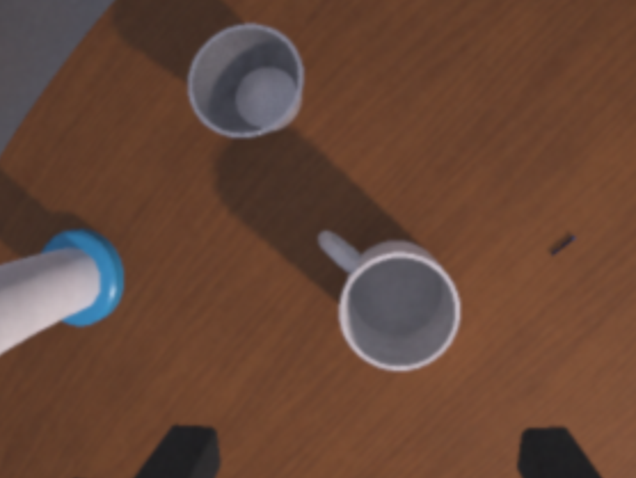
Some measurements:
The z-distance from the camera to point (40, 195) is 49 cm.
The depth at the mug at (394, 303) is 45 cm.
The cup at (245, 81) appears at a camera distance of 45 cm.
